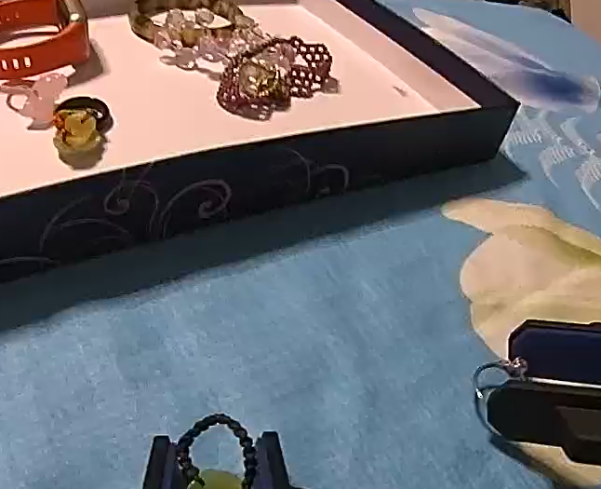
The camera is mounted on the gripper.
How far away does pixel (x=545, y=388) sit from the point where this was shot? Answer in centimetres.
13.6
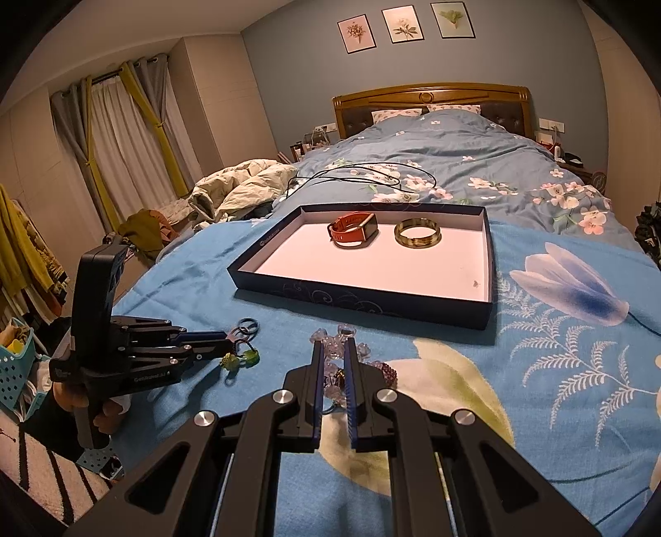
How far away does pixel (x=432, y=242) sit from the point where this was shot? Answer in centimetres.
29.3
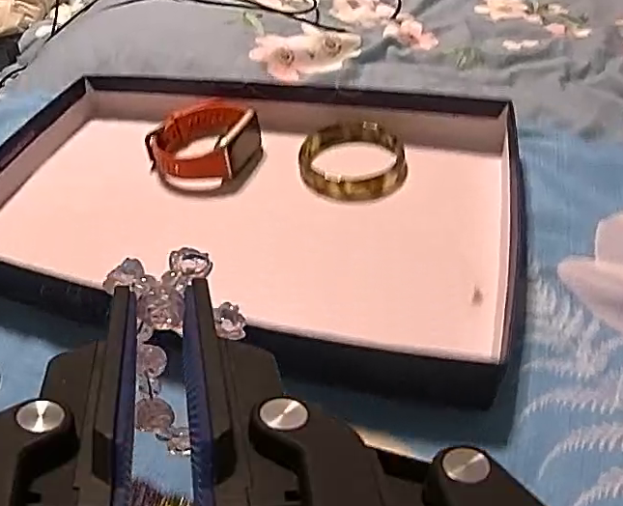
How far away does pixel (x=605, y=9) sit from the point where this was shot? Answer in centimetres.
77.2
